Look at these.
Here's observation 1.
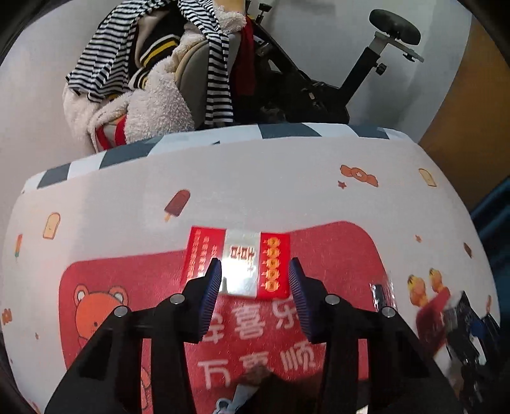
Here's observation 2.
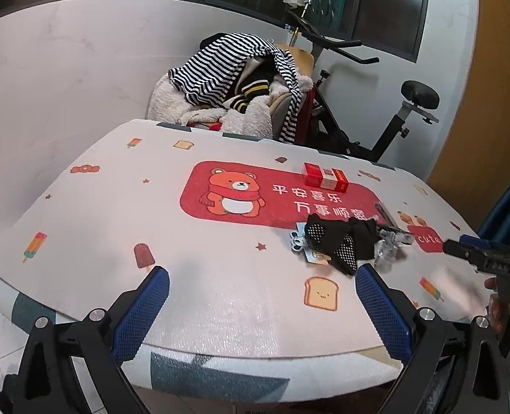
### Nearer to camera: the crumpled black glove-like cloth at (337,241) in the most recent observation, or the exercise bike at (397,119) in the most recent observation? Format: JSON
{"value": "crumpled black glove-like cloth"}

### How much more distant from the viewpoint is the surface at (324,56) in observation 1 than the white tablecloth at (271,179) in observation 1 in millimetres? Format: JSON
{"value_mm": 480}

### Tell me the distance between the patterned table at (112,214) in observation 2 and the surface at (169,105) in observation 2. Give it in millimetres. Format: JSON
{"value_mm": 712}

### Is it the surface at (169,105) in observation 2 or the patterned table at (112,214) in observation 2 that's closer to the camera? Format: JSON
{"value": "patterned table at (112,214) in observation 2"}

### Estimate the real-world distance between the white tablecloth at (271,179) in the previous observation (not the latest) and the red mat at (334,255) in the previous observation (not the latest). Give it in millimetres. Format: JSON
{"value_mm": 115}

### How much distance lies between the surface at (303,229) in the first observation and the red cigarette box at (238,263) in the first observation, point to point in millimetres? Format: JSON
{"value_mm": 78}

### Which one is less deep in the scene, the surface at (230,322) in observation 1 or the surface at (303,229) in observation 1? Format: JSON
{"value": "surface at (230,322) in observation 1"}

